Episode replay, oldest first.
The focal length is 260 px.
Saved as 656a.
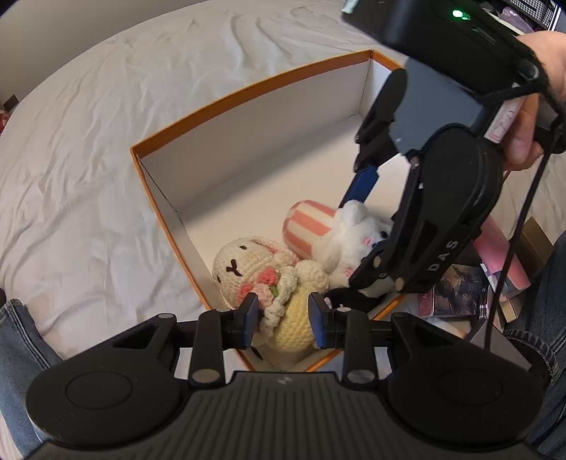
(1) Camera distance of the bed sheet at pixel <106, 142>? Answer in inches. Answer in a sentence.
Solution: Looking through the camera, the bed sheet at pixel <106, 142> is about 14.0 inches away.
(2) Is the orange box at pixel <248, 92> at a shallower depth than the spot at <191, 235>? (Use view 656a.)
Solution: Yes
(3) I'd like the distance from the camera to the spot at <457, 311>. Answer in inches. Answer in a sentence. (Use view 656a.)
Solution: Seen from the camera, the spot at <457, 311> lies at a depth of 8.9 inches.
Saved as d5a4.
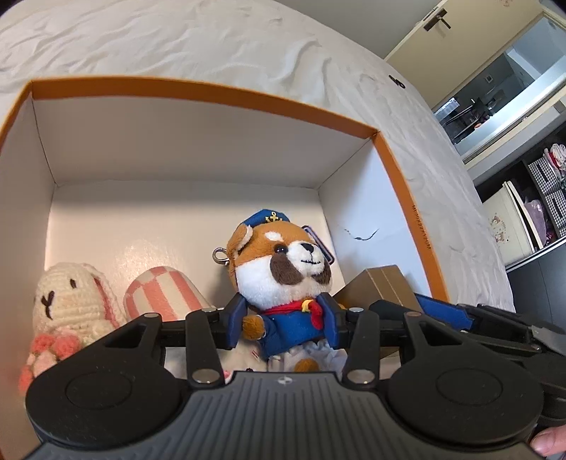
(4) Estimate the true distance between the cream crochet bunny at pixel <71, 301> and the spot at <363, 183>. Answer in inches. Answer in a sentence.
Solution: Between the cream crochet bunny at pixel <71, 301> and the spot at <363, 183>, the distance is 10.5 inches.
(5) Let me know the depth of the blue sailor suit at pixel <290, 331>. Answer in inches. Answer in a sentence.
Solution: The distance between the lens and the blue sailor suit at pixel <290, 331> is 5.1 inches.
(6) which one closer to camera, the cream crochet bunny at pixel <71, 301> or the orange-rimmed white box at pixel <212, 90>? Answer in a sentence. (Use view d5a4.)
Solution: Of the cream crochet bunny at pixel <71, 301> and the orange-rimmed white box at pixel <212, 90>, the lower depth value goes to the cream crochet bunny.
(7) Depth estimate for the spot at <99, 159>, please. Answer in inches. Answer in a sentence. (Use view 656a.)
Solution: Along the camera's viewing axis, the spot at <99, 159> is 13.3 inches out.
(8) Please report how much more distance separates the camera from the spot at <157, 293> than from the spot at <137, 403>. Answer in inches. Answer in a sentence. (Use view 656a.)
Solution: Relative to the camera, the spot at <157, 293> is deeper than the spot at <137, 403> by 8.2 inches.
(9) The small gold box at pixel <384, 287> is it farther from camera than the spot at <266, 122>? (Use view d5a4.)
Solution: No
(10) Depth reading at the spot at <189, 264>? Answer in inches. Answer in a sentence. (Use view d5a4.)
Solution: Seen from the camera, the spot at <189, 264> lies at a depth of 8.3 inches.
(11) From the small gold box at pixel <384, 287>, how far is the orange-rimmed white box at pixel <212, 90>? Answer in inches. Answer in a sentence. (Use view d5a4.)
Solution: The distance from the small gold box at pixel <384, 287> to the orange-rimmed white box at pixel <212, 90> is 6.9 inches.
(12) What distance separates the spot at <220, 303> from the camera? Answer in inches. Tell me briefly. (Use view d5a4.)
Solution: The spot at <220, 303> is at a depth of 8.2 inches.
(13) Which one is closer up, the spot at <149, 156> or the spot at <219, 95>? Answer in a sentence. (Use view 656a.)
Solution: Of the spot at <149, 156> and the spot at <219, 95>, the lower depth value goes to the spot at <149, 156>.
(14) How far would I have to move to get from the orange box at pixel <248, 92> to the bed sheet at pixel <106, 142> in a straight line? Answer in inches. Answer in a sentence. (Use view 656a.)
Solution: The 3D distance between the orange box at pixel <248, 92> and the bed sheet at pixel <106, 142> comes to 12.0 inches.
